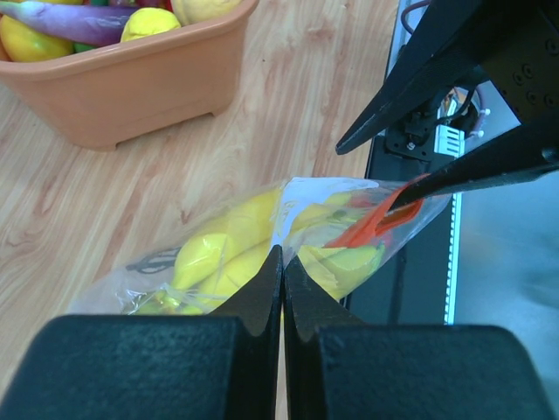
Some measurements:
| the spot at x=198, y=93 depth estimate | 38.0 centimetres |
| viewer distance to the spot at x=141, y=161 | 42.0 centimetres |
| distance camera to the spot at x=77, y=302 | 35.6 centimetres |
| estimated 3D distance, the spot at x=155, y=268 to the spot at x=11, y=142 | 24.4 centimetres |
